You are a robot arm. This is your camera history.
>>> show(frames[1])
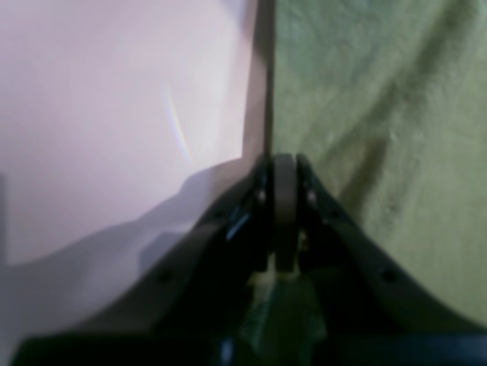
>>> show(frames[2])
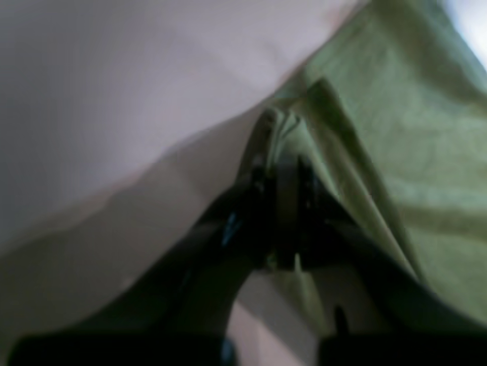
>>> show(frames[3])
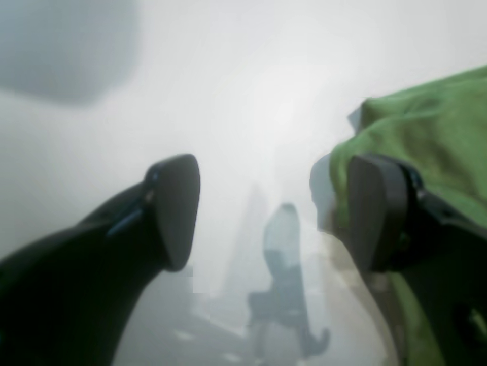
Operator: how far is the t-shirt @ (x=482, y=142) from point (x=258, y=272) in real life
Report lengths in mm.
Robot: approx. 159 millimetres
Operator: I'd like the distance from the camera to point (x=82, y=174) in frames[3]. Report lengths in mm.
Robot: approx. 183 millimetres
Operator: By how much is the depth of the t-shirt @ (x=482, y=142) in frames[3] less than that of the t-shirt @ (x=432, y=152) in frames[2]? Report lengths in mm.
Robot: 64 millimetres
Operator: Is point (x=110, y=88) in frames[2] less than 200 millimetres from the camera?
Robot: yes
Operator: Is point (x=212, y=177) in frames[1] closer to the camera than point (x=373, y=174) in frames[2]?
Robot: yes
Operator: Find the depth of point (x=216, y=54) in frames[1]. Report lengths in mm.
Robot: approx. 114 millimetres
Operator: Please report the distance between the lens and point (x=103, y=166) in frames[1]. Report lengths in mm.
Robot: approx. 103 millimetres
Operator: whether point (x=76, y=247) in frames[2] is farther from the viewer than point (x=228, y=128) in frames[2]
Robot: no
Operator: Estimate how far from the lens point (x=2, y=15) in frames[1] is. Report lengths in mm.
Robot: approx. 97 millimetres
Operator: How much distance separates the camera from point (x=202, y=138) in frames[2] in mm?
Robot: approx. 155 millimetres
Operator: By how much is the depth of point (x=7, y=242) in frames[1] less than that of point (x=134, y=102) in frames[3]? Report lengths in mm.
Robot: 88 millimetres
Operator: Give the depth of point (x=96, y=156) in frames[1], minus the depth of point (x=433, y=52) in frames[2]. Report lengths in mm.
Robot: -120 millimetres
